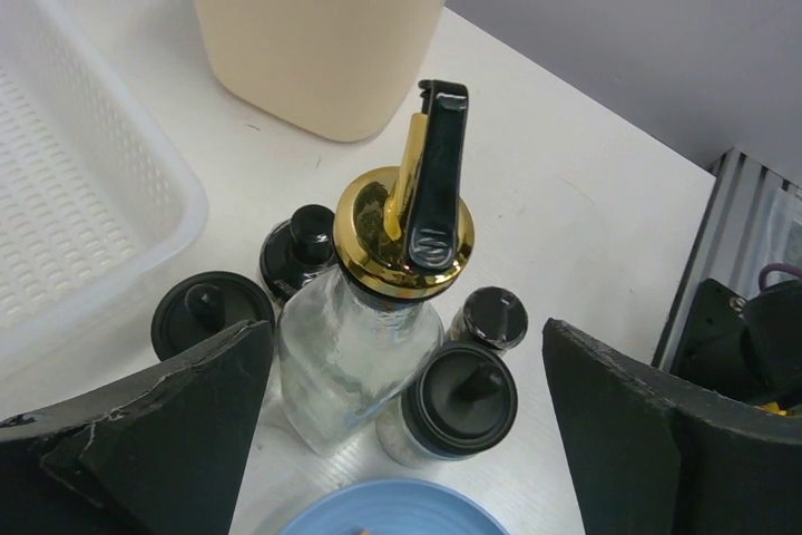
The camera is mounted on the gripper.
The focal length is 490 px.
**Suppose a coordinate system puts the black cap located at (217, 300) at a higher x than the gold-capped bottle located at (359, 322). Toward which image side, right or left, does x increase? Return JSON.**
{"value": "left"}

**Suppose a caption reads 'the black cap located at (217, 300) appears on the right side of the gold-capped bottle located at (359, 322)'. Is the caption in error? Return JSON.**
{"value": "yes"}

